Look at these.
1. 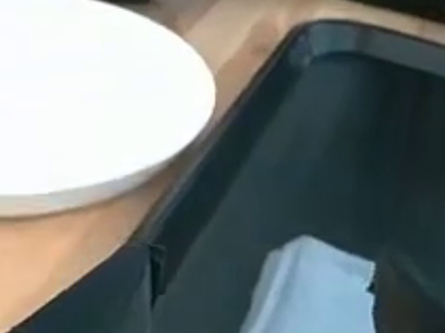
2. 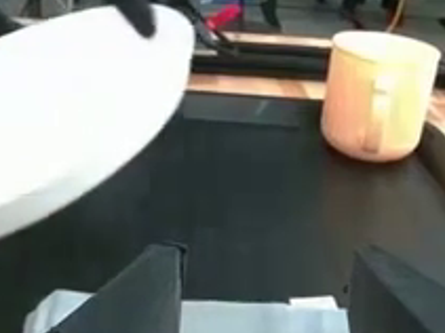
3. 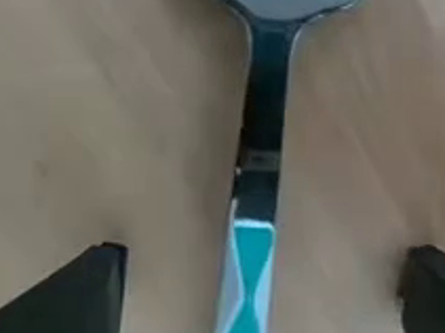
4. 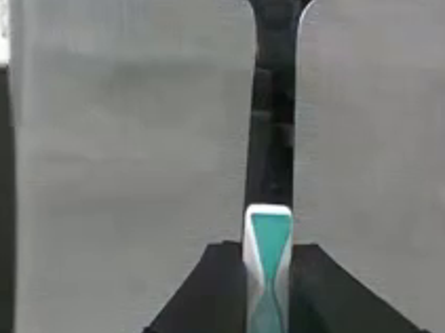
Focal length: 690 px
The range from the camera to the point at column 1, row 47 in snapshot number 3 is 4 in.
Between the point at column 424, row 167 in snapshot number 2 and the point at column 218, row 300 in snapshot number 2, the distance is 11 in.
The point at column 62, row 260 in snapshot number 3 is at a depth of 4 in.
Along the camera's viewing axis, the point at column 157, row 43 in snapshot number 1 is 19 in out.
